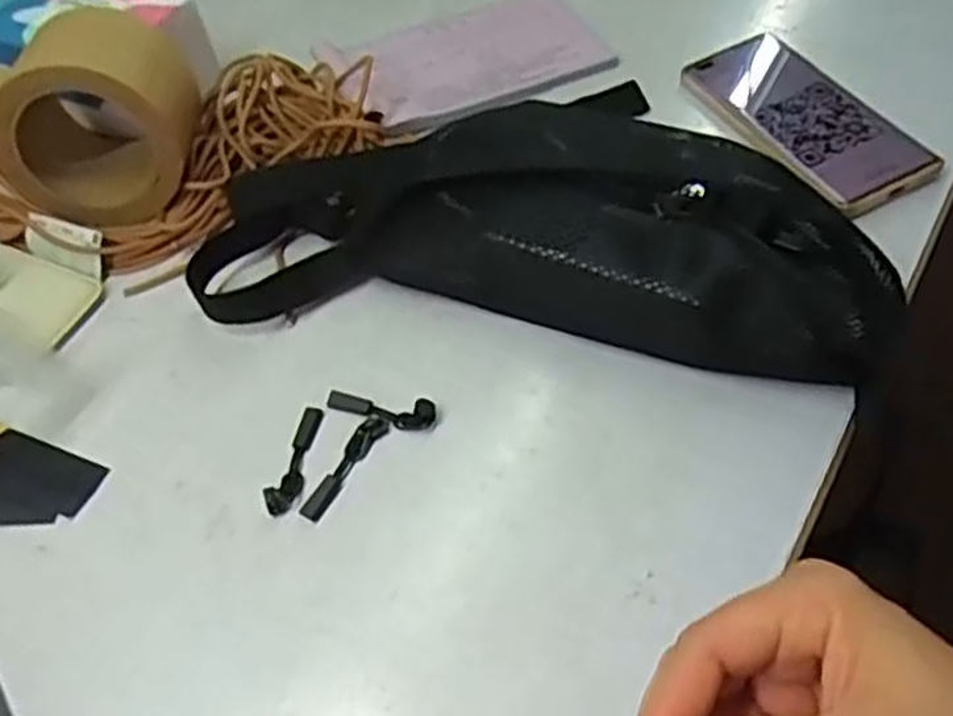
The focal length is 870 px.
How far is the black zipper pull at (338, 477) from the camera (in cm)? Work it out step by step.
Endpoints: (381, 418), (304, 516)
Physical size ≈ 6.2 cm
Size in the image = √((381 − 304)² + (516 − 418)²) = 125 px
Depth = focal length × physical size ÷ size in the image = 870 × 6.2 ÷ 125 = 43.2 cm
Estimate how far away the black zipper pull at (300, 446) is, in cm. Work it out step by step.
Endpoints: (323, 411), (270, 515)
Physical size ≈ 5.8 cm
Size in the image = √((323 − 270)² + (515 − 411)²) = 117 px
Depth = focal length × physical size ÷ size in the image = 870 × 5.8 ÷ 117 = 43.1 cm
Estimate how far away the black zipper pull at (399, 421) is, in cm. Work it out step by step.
Endpoints: (326, 406), (437, 415)
Physical size ≈ 5.7 cm
Size in the image = √((437 − 326)² + (415 − 406)²) = 111 px
Depth = focal length × physical size ÷ size in the image = 870 × 5.7 ÷ 111 = 44.7 cm
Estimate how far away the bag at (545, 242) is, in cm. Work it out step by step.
Endpoints: (203, 242), (905, 313)
Physical size ≈ 38.9 cm
Size in the image = √((905 − 203)² + (313 − 242)²) = 706 px
Depth = focal length × physical size ÷ size in the image = 870 × 38.9 ÷ 706 = 47.9 cm
